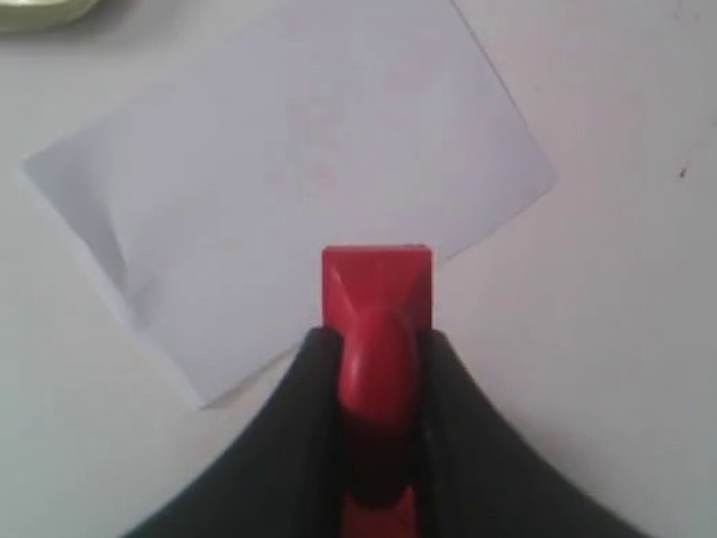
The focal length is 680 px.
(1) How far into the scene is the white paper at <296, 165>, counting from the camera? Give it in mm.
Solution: 241 mm
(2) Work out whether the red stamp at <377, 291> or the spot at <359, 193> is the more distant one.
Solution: The spot at <359, 193>
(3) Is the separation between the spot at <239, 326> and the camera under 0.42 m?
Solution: Yes
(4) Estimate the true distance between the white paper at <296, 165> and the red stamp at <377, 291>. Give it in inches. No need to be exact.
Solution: 5 in
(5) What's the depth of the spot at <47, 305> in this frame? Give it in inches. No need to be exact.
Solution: 9 in
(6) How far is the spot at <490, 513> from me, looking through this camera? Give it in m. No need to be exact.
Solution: 0.07 m
